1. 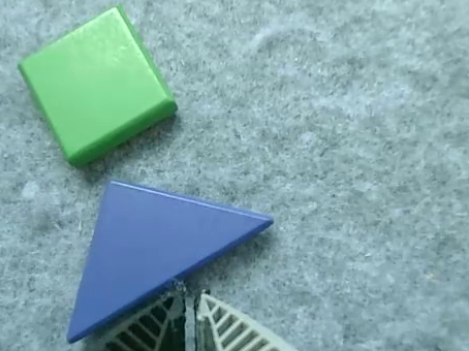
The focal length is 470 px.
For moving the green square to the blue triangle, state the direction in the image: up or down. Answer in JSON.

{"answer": "down"}

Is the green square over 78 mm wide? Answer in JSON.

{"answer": false}

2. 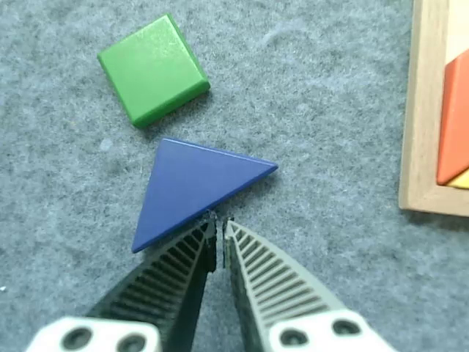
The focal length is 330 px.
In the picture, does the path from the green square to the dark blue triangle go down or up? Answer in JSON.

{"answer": "down"}

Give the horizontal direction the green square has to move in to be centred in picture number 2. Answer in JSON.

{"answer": "right"}

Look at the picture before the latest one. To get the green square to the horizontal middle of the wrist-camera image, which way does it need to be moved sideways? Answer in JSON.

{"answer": "right"}

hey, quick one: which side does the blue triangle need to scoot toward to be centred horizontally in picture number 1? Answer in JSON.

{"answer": "right"}

